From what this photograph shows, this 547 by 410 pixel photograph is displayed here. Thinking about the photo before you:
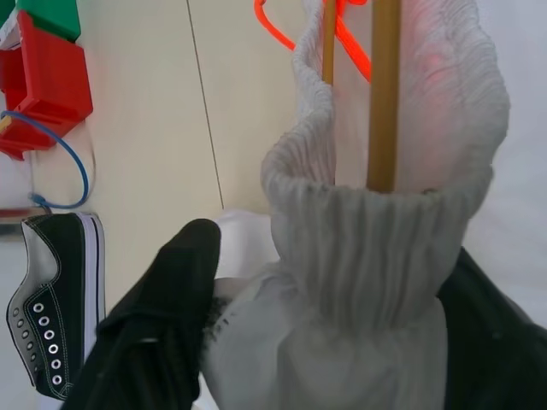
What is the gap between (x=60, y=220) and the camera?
375mm

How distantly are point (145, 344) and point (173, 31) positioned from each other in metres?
0.353

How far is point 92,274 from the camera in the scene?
0.388 meters

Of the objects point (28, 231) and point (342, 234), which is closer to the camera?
point (342, 234)

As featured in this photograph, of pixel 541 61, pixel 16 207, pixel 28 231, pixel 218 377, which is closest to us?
pixel 218 377

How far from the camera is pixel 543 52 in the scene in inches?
6.68

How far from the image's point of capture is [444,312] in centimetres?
6.9

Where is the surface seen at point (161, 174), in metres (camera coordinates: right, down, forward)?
(-0.114, -0.033, 0.345)

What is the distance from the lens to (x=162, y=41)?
0.351 metres

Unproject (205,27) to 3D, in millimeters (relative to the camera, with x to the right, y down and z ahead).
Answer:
(-63, -167, 311)

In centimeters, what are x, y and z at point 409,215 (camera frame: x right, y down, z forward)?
(2.9, 0.2, 7.0)

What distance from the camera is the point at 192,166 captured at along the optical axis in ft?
1.032

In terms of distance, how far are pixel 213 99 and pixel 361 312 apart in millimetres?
272

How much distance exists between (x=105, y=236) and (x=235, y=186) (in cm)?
21.8

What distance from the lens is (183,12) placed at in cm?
33.2

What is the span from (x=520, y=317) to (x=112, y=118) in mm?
438

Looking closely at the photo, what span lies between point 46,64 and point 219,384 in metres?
0.461

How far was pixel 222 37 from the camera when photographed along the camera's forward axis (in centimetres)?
29.7

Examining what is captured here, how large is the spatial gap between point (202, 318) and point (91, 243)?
1.229 feet

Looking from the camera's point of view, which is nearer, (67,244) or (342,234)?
(342,234)

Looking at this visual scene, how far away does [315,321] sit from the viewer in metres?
0.065

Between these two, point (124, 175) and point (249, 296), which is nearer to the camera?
point (249, 296)

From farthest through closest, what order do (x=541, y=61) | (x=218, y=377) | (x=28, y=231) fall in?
(x=28, y=231) → (x=541, y=61) → (x=218, y=377)
